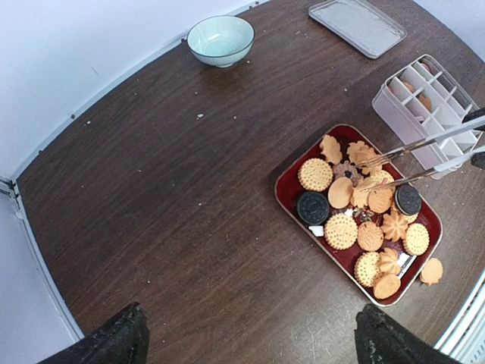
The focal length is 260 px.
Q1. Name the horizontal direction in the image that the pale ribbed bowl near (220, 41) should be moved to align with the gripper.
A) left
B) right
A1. B)

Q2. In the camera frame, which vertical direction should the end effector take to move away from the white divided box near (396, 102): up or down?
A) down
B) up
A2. A)

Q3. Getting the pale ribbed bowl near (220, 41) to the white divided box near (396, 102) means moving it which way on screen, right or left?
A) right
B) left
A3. A)

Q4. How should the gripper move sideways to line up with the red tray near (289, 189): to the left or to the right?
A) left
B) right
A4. B)

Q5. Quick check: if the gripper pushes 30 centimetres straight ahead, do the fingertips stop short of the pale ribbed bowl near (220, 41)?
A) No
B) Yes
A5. B)

